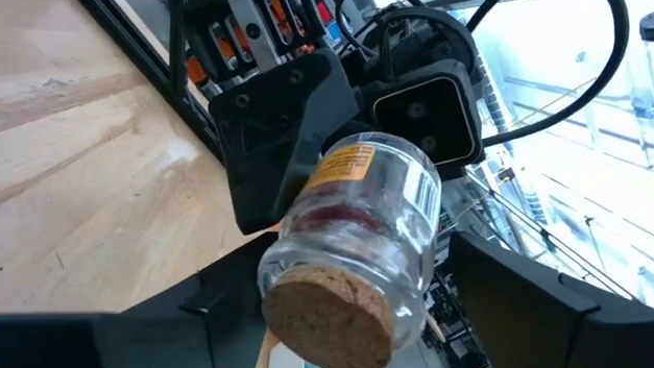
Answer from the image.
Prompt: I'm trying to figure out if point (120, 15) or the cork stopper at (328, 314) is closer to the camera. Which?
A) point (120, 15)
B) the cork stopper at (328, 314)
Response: B) the cork stopper at (328, 314)

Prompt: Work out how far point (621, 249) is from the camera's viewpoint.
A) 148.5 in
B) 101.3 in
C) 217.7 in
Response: A) 148.5 in

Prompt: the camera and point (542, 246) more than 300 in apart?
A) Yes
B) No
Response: B) No

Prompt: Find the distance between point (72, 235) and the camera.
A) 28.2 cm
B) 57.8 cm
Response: A) 28.2 cm

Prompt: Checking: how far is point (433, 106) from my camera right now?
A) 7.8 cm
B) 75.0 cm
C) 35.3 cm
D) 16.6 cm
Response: D) 16.6 cm

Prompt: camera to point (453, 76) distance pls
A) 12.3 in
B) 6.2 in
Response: B) 6.2 in

